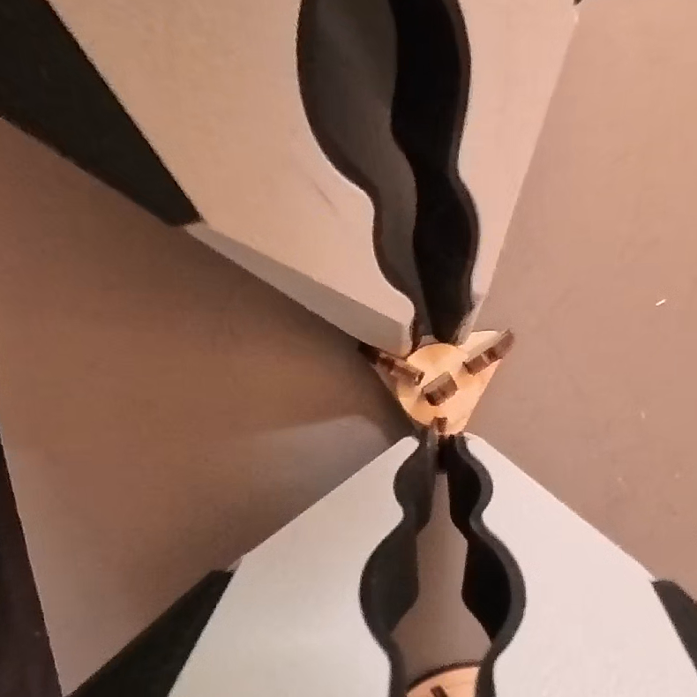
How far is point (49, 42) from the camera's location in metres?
0.080

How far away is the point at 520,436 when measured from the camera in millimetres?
161

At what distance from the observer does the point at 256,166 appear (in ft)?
0.321

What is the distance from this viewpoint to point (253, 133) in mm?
95

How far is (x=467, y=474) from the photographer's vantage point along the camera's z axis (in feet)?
0.384

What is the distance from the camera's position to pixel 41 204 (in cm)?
16.2

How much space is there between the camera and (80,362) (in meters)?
0.166

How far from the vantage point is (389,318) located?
0.127m

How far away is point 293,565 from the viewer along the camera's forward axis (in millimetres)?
94
